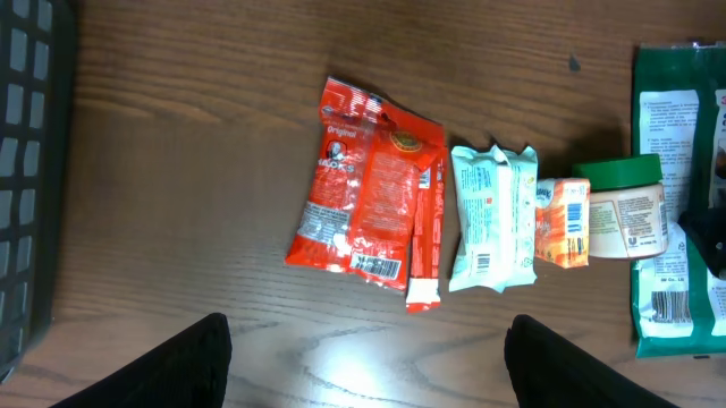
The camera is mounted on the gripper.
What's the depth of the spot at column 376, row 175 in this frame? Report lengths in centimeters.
approximately 30.6 cm
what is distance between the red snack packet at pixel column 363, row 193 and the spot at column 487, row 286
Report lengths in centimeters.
approximately 14.6 cm
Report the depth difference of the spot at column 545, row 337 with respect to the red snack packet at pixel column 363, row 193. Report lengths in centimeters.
approximately -22.8 cm
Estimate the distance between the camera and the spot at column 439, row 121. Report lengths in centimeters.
approximately 34.4 cm
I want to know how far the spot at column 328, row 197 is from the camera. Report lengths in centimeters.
approximately 30.9 cm
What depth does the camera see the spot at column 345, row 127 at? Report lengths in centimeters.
approximately 30.7 cm
